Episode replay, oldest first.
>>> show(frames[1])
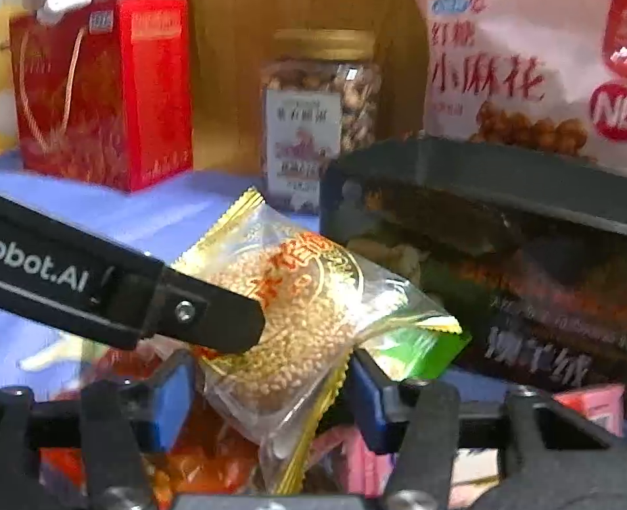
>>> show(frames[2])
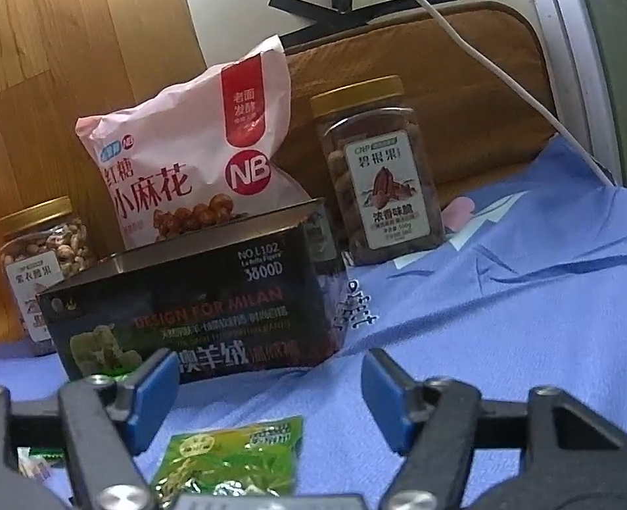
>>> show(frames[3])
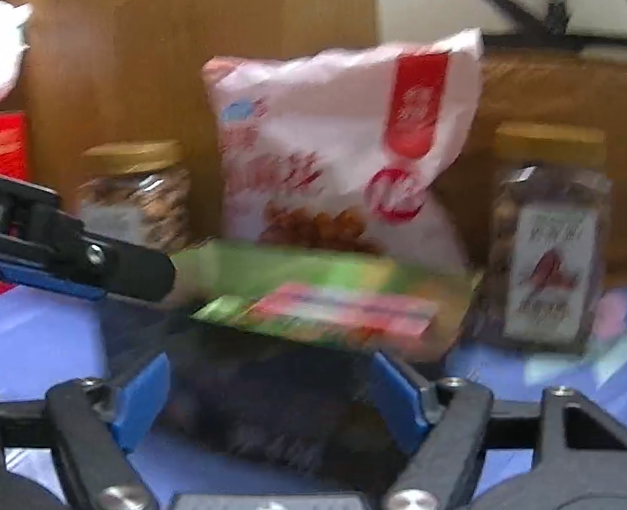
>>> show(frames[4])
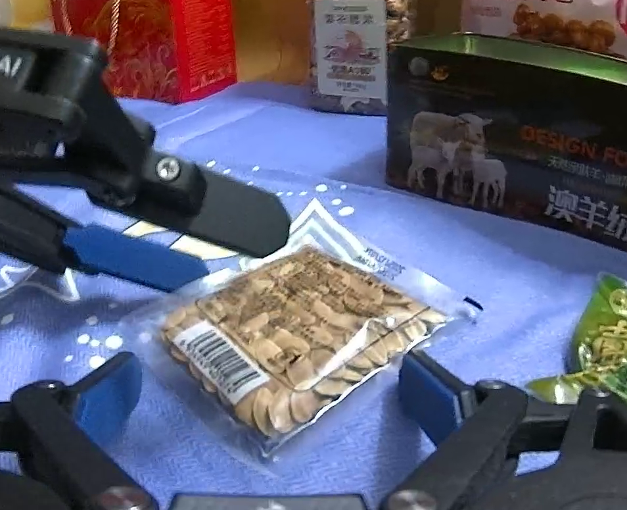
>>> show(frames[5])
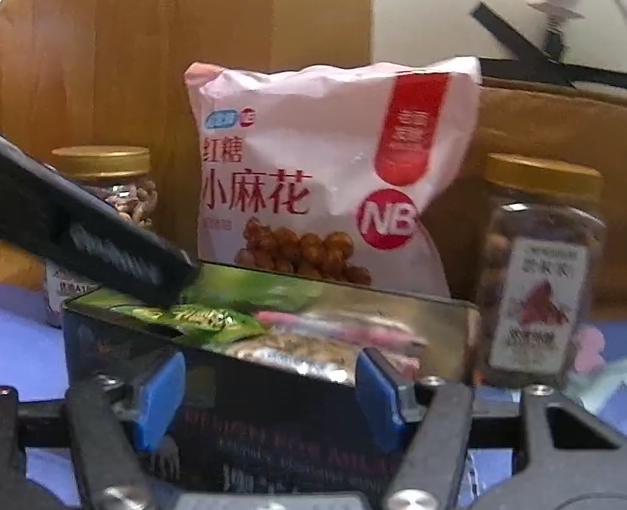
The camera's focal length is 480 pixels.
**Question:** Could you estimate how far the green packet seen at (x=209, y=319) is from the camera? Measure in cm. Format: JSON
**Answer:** {"value_cm": 24.5}

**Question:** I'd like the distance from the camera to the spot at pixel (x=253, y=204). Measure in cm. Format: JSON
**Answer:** {"value_cm": 36.8}

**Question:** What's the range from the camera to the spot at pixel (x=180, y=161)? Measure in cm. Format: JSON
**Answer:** {"value_cm": 44.2}

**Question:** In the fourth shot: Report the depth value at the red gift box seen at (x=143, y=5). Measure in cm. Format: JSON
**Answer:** {"value_cm": 42.7}

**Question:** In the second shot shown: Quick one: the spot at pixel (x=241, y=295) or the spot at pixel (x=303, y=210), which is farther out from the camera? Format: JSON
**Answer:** {"value": "spot at pixel (x=303, y=210)"}

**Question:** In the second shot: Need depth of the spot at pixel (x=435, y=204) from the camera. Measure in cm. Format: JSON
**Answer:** {"value_cm": 44.9}

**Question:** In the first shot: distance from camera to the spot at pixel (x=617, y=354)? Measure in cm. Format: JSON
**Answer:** {"value_cm": 17.5}

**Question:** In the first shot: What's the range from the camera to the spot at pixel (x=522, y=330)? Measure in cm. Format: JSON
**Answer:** {"value_cm": 20.1}

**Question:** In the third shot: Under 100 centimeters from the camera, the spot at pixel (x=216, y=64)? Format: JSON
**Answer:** {"value": true}

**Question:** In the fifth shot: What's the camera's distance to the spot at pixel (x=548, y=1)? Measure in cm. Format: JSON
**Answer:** {"value_cm": 33.7}

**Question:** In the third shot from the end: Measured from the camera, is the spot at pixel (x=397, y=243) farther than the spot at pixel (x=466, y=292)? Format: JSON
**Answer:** {"value": true}

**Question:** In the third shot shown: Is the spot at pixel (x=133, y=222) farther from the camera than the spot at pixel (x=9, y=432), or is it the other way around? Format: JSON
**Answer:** {"value": "spot at pixel (x=133, y=222)"}

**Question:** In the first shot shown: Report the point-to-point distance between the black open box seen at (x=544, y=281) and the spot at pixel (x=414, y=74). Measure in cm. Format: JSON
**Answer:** {"value_cm": 29.1}

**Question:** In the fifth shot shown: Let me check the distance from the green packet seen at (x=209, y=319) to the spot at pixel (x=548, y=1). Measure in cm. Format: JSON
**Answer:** {"value_cm": 36.1}

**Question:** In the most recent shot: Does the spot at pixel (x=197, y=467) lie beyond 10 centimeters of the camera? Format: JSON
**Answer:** {"value": true}

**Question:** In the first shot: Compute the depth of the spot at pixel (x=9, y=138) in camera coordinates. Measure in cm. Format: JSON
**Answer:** {"value_cm": 53.6}

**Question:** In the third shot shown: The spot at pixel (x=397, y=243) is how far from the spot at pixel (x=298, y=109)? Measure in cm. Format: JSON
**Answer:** {"value_cm": 13.1}

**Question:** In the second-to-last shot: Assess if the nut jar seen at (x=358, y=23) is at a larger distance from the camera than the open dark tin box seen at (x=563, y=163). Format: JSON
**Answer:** {"value": true}

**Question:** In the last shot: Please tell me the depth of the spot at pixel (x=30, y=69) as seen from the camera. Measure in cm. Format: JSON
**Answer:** {"value_cm": 43.2}

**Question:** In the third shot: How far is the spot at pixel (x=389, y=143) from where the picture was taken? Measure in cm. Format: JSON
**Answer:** {"value_cm": 36.4}

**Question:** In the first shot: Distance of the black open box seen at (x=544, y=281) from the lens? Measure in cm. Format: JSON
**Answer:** {"value_cm": 18.9}

